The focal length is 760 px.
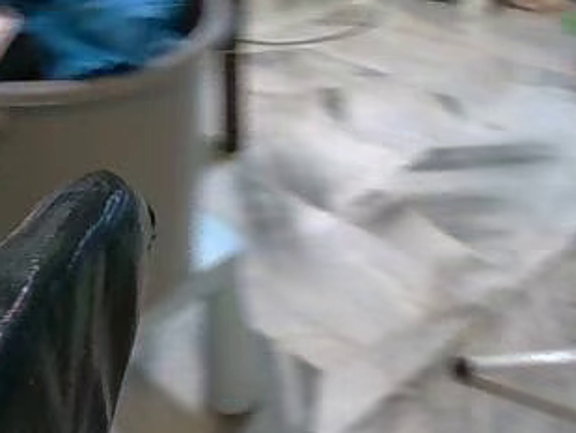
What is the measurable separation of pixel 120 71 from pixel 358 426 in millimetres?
644

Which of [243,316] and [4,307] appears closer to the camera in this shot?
[4,307]

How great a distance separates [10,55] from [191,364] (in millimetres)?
640

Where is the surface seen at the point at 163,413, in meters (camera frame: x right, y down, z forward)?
(-0.169, 0.268, 1.030)

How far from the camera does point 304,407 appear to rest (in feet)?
3.430

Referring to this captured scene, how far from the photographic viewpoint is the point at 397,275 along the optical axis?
1269mm

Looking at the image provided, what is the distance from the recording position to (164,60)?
1.944ft

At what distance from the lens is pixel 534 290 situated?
1251 mm

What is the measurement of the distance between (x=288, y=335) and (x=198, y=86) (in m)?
0.577

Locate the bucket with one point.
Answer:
[43,163]

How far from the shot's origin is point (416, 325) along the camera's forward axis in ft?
3.864

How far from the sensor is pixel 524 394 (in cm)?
107.6

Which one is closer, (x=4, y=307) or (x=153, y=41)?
(x=4, y=307)

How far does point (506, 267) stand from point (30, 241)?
1.288 m

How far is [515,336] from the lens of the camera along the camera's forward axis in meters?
1.165

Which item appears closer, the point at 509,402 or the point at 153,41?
the point at 153,41

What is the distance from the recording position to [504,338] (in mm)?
1164

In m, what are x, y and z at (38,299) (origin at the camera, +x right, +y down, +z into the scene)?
(-0.023, 0.008, 0.070)
